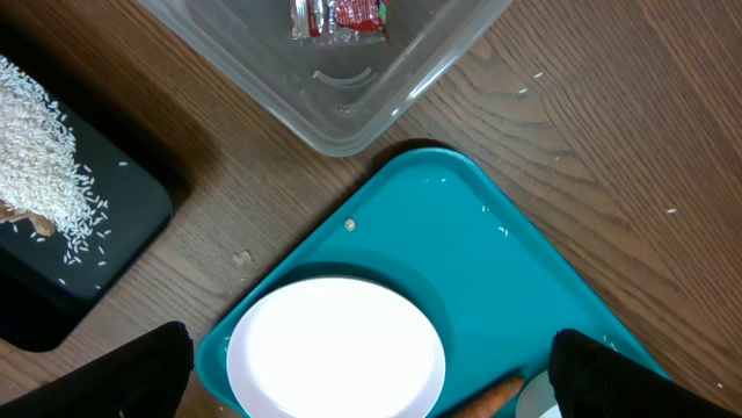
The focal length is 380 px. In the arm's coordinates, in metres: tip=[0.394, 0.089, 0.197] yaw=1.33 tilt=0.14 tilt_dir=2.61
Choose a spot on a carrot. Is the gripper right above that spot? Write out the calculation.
Carrot: at (508, 387)
Going straight down, the gripper lands at: (360, 171)
Gap right in the image: about 0.133 m
Gap up in the image: about -0.196 m
Image right, in the arm's axes = (cos(yaw), sin(yaw)) = (cos(1.33), sin(1.33)) = (0.238, 0.971)
Image up, in the arm's axes = (-sin(yaw), cos(yaw)) = (-0.971, 0.238)
Move = gap right * image right + gap up * image up = 0.133 * (0.238, 0.971) + (-0.196) * (-0.971, 0.238) = (0.222, 0.082) m
Goal = tip + move = (0.394, 0.089) + (0.222, 0.082) = (0.616, 0.171) m
Length of the move = sqrt(0.222^2 + 0.082^2) = 0.237 m
Lined up (within 0.02 m)? 0.237 >= 0.02, so no
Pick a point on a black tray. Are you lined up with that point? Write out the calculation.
Black tray: at (44, 305)
Going straight down, the gripper lands at: (360, 171)
Gap right in the image: about -0.267 m
Gap up in the image: about -0.115 m
Image right, in the arm's axes = (cos(yaw), sin(yaw)) = (cos(1.33), sin(1.33)) = (0.238, 0.971)
Image up, in the arm's axes = (-sin(yaw), cos(yaw)) = (-0.971, 0.238)
Move = gap right * image right + gap up * image up = -0.267 * (0.238, 0.971) + (-0.115) * (-0.971, 0.238) = (0.048, -0.287) m
Goal = tip + move = (0.394, 0.089) + (0.048, -0.287) = (0.442, -0.198) m
Length of the move = sqrt(0.048^2 + (-0.287)^2) = 0.291 m
Lined up (within 0.02 m)? 0.291 >= 0.02, so no
